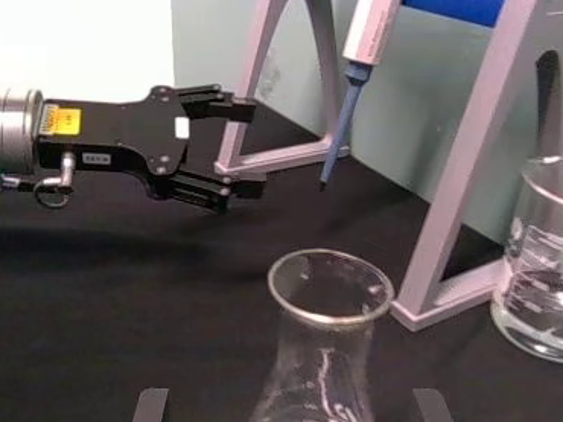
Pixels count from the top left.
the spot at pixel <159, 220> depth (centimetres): 54.6
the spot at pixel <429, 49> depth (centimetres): 57.8
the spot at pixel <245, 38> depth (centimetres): 88.2
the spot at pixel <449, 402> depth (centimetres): 37.1
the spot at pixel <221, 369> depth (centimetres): 38.0
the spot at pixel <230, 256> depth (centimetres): 49.8
